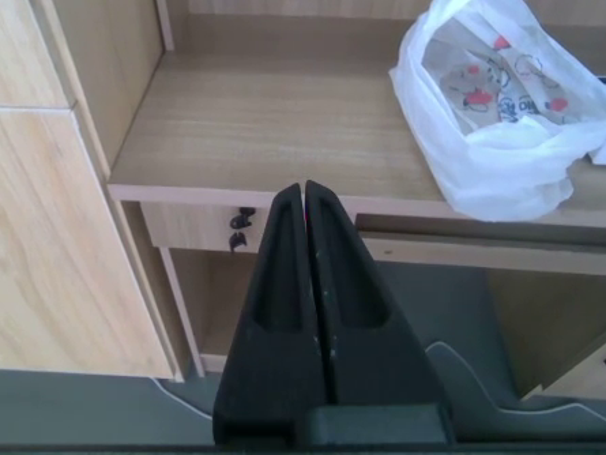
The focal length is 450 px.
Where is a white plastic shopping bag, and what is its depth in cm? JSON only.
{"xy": [508, 108], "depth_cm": 66.2}
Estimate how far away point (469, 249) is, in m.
0.64
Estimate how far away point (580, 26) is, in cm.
81.9
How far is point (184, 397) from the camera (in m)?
1.02
